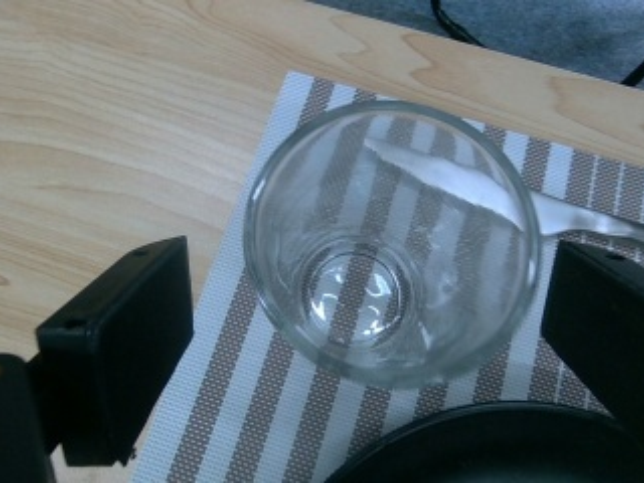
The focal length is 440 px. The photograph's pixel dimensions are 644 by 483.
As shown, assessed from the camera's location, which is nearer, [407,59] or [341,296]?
[341,296]

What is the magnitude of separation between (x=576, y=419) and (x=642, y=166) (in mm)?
134

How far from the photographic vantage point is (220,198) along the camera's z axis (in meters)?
0.211

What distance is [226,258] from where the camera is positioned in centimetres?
20.4

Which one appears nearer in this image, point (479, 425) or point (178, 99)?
point (479, 425)

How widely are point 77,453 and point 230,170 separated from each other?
162 millimetres

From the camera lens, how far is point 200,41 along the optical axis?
235 mm

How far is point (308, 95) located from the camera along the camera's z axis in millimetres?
226

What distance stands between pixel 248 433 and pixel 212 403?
2.0cm

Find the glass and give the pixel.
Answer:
[391,242]

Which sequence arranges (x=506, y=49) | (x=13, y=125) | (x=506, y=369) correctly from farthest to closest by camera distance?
1. (x=506, y=49)
2. (x=13, y=125)
3. (x=506, y=369)

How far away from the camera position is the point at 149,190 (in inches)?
8.38

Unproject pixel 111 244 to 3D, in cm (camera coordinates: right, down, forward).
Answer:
(-9.9, 0.1, 20.6)

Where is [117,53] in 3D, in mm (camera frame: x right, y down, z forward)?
(-109, -101, 233)

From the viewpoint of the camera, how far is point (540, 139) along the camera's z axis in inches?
8.61

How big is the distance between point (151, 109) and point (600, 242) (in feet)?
0.756

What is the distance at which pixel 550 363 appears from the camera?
191mm

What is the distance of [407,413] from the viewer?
7.31 inches
